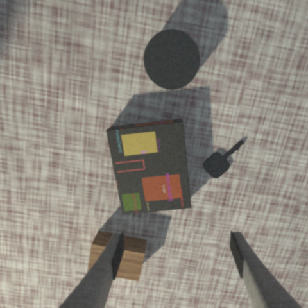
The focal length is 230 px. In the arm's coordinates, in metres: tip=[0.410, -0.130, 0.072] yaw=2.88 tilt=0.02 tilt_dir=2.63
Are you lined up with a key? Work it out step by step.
Key: pixel (219, 161)
Spot straight below the gripper: (174, 174)
Gap right in the image ≈ 0.055 m
Gap up in the image ≈ 0.006 m
Image right, in the arm's axes = (cos(yaw), sin(yaw)) = (cos(2.88), sin(2.88)) = (-0.966, 0.259)
Image up, in the arm's axes = (-sin(yaw), cos(yaw)) = (-0.259, -0.966)
Move = gap right * image right + gap up * image up = 0.055 * (-0.966, 0.259) + 0.006 * (-0.259, -0.966) = (-0.055, 0.008) m
Target = tip + move = (0.410, -0.130) + (-0.055, 0.008) = (0.355, -0.122) m
Distance to move = sqrt((-0.055)^2 + 0.008^2) = 0.056 m
Lined up (within 0.02 m)? 0.056 >= 0.02, so no
